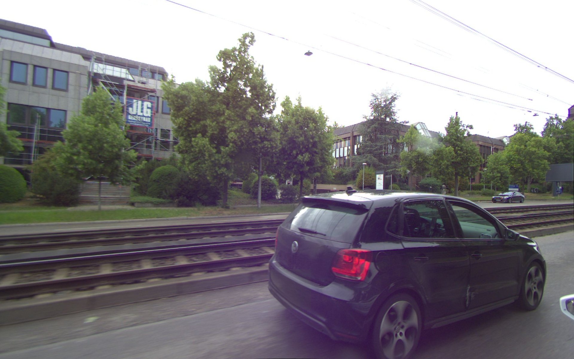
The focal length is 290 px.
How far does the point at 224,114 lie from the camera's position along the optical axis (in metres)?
18.7

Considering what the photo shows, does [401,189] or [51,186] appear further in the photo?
[401,189]

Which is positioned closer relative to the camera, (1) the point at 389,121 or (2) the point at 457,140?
(2) the point at 457,140

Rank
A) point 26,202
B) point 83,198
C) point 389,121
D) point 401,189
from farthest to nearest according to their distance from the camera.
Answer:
point 401,189 > point 389,121 > point 83,198 > point 26,202

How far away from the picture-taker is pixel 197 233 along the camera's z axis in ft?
27.7

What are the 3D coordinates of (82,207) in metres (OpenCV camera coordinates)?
(-13.76, 1.64, 19.58)

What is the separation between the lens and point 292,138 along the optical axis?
22420mm

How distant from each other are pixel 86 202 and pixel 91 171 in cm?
700

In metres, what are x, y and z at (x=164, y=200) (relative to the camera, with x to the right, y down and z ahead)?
(-9.38, 1.36, 22.11)

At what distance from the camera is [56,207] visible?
19050mm

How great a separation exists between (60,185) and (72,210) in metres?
4.70

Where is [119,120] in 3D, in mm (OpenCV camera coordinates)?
(-10193, -3535, 17652)

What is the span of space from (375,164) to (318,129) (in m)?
27.6

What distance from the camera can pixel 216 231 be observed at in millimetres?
8711

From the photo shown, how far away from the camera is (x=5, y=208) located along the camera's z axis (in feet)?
58.0

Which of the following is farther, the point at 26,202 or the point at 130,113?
the point at 130,113

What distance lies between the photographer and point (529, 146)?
147ft

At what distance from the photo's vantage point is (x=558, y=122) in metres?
56.1

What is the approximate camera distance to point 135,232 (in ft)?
29.2

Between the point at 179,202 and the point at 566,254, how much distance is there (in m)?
21.3

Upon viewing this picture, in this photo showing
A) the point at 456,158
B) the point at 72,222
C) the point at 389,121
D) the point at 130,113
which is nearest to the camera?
the point at 72,222

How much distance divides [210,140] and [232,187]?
47.3ft

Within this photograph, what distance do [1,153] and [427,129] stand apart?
57687 millimetres
